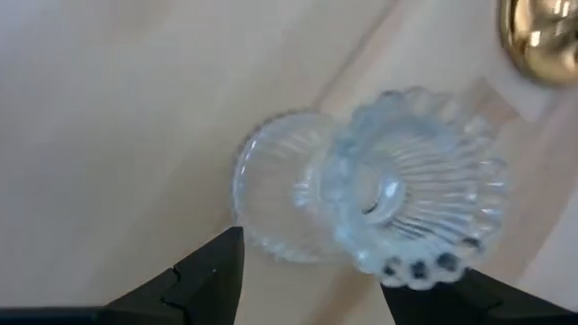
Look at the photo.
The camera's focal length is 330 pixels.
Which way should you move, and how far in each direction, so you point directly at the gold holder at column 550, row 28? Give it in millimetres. right by 136, then up by 75
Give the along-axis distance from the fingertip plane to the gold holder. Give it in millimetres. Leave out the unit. 98
